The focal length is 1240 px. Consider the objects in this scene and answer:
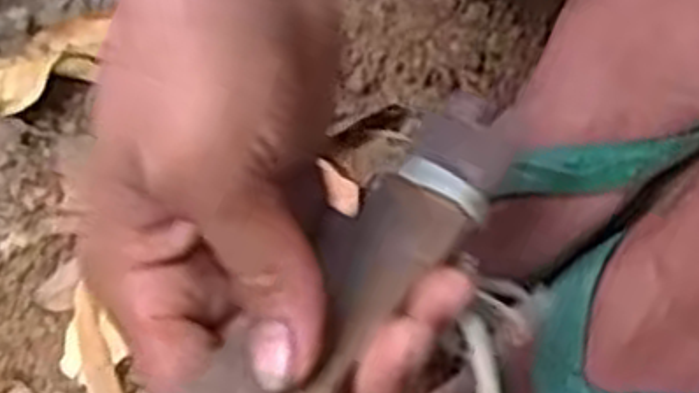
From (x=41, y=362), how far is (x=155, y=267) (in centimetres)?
17.9

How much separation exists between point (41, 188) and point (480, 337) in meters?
0.270

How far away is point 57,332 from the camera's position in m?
0.489

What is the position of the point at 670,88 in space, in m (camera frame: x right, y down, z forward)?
(0.109, -0.037, 0.420)

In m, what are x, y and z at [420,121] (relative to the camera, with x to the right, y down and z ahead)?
(0.031, -0.032, 0.547)

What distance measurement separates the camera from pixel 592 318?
0.417 m

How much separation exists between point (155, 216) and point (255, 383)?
0.162ft

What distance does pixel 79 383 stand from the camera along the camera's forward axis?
46.8 cm

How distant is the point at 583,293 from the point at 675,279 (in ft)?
0.103

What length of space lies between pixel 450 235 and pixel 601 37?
11.4cm

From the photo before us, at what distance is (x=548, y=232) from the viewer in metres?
0.431

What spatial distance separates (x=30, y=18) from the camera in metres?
0.576

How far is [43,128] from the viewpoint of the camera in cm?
55.7

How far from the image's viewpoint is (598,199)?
43.2cm

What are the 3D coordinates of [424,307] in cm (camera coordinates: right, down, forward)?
(2.0, 3.0, 33.3)

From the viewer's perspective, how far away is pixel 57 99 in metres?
0.562

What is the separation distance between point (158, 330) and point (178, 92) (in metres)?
0.064

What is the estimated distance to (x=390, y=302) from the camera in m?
0.337

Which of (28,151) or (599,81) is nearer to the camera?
(599,81)
